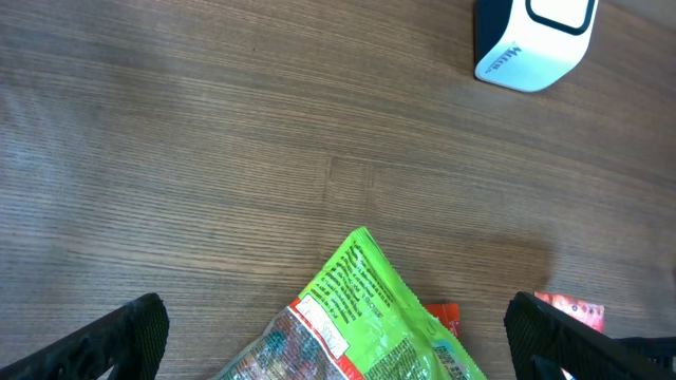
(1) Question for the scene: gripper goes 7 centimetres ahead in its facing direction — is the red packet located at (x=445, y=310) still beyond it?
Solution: Yes
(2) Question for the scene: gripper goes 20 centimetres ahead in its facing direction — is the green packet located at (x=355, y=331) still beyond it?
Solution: No
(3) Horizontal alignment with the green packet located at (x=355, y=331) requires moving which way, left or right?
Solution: right
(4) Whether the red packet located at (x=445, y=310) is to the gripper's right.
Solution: Yes
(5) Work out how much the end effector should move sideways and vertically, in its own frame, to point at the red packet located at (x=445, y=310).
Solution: Right by 8.4 centimetres and down by 13.2 centimetres
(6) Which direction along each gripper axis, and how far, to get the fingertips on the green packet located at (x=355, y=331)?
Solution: Right by 1.1 centimetres, down by 11.1 centimetres and forward by 9.2 centimetres
